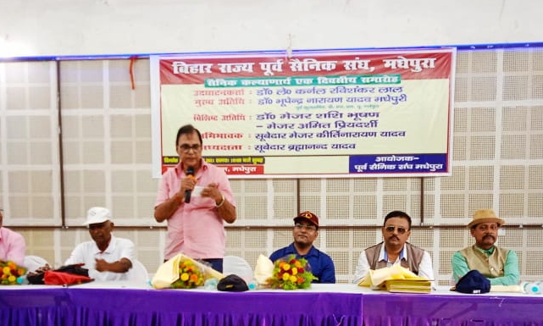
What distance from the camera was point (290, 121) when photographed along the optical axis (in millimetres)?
4085

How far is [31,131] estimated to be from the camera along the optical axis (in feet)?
13.8

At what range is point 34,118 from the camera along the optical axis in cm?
419

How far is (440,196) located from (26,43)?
13.8 feet

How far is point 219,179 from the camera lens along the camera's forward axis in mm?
2936

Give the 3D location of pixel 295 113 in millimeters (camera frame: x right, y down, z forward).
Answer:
(218, -464, 4084)

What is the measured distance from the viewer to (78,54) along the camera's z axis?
417 centimetres

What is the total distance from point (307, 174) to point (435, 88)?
54.4 inches

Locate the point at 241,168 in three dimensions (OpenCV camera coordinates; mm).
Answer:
(-283, 57, 4121)

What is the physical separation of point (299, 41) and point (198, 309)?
9.11 ft

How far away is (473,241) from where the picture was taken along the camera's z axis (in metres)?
4.08

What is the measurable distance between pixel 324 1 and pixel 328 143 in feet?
4.30

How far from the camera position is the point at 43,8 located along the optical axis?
4.18 meters

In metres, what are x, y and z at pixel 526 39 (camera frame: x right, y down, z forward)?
(2.27, -1.10, 4.00)

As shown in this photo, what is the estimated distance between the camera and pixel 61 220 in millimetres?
4191

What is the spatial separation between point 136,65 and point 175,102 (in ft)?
1.70

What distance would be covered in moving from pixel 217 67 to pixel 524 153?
2916 mm

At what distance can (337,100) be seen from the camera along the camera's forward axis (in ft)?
13.3
